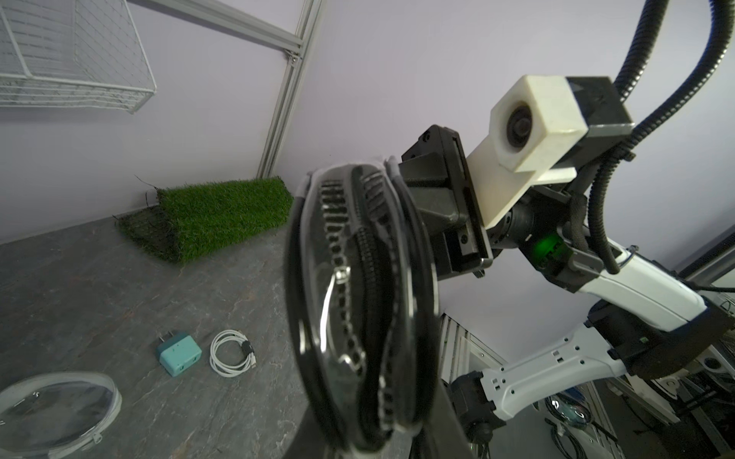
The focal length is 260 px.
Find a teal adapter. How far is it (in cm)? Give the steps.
Position in the image: (177, 352)
Endpoints: (168, 339), (188, 367)
Size in pixels = √((188 - 168)² + (367 - 339)²) = 34 px
Physical size ≈ 5.0 cm
Distance = focal length · physical size / size in pixels = 260 · 5.0 / 34 = 38.2 cm
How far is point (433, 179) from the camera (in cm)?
15.3
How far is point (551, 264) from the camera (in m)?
0.215
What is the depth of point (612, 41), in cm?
49.7
